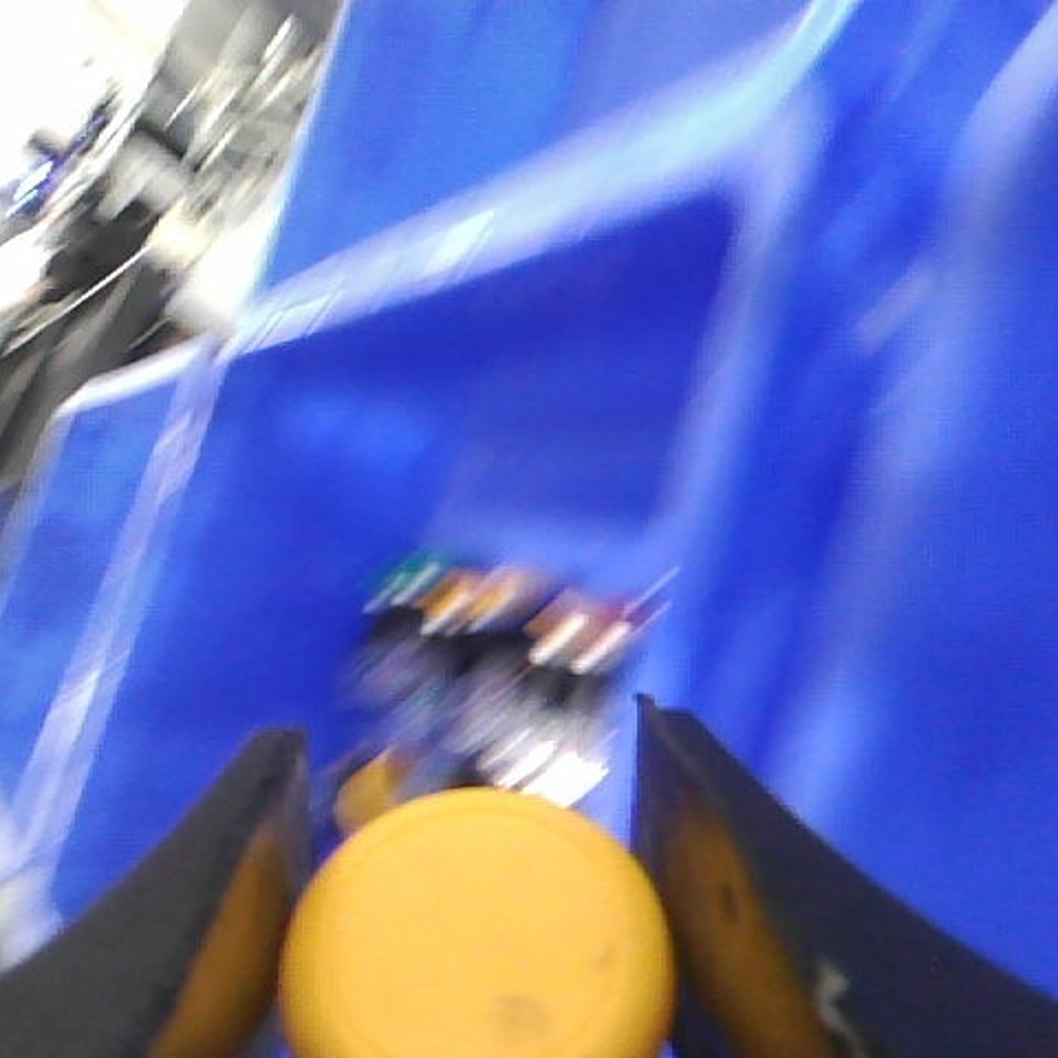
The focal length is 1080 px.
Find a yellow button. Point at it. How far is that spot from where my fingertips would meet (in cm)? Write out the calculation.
Where the fingertips would meet: at (474, 799), depth ≈ 11.7 cm
Yellow button: at (481, 926), depth ≈ 9.3 cm
Ahead = object depth - fingertip depth = 9.3 - 11.7 = -2.4 cm
Right of the fingertips ≈ 0.1 cm
Down from the fingertips ≈ 0.4 cm
Straight-line distance = √(ahead² + right² + down²) = √((-2.4)² + 0.1² + 0.4²) = 2.4 cm
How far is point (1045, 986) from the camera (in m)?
0.20
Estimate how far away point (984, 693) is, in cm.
19.0
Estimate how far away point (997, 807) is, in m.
0.19
